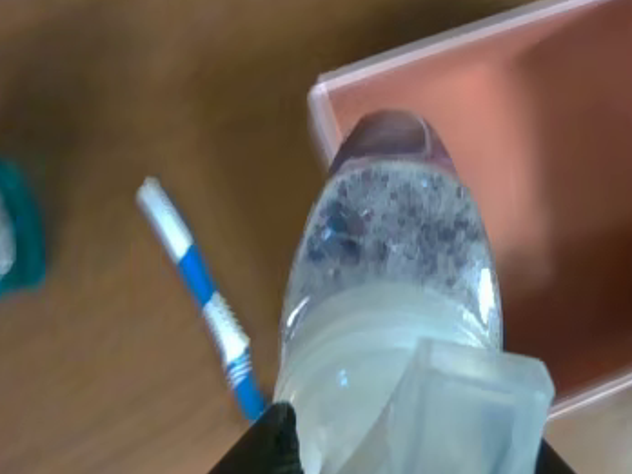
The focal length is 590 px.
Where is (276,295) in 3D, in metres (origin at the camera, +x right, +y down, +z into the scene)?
(-0.023, 0.036, 0.373)

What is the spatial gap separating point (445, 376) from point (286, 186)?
0.31 meters

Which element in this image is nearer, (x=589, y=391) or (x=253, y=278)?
(x=589, y=391)

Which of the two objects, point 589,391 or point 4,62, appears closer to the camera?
point 589,391

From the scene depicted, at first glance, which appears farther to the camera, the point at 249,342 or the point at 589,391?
the point at 249,342

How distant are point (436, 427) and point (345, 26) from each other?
0.34 meters

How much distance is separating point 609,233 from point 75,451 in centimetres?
35.9

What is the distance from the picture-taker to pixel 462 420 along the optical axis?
0.237 ft

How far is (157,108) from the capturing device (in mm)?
377

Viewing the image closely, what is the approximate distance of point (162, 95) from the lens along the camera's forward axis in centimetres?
37.7

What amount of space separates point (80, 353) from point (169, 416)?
0.07 meters

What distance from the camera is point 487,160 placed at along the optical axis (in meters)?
0.37

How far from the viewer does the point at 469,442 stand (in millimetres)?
71

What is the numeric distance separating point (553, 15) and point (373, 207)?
0.23 metres

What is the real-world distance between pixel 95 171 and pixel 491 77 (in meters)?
0.26

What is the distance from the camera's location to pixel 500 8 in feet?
1.23

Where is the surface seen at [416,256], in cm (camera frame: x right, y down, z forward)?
(2.2, 0.4, 12.4)

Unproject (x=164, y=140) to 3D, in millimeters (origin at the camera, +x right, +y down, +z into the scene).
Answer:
(-92, -59, 376)

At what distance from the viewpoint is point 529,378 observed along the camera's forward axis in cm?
7.3

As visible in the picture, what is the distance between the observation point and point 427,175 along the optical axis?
0.14m

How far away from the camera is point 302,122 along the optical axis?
375 mm
